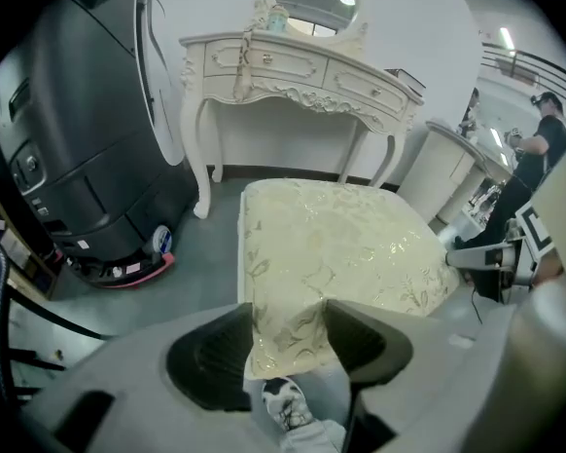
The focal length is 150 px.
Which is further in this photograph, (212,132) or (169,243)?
(212,132)

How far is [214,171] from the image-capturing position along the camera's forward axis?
101.0 centimetres

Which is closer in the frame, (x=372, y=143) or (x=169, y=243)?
(x=169, y=243)

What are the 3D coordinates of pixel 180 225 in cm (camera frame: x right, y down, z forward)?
(-53.9, -0.8, 68.6)

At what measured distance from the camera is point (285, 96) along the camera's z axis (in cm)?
45.6

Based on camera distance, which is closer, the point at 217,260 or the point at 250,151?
the point at 217,260

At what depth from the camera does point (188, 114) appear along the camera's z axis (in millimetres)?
437

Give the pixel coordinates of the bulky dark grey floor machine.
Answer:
[77, 150]

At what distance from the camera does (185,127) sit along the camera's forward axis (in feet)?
1.527

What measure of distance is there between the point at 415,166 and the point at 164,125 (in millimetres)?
1663

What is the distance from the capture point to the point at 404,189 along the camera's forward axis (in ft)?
3.421

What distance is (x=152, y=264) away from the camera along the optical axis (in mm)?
452

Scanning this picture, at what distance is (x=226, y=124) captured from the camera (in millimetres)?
832

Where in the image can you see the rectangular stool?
(340, 240)

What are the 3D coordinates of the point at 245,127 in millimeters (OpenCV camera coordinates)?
(-251, -664, 867)

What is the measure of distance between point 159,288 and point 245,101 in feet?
2.615

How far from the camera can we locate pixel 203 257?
59.4 centimetres

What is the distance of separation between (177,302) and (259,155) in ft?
3.347

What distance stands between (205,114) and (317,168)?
2.906 feet

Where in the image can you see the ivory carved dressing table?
(301, 73)
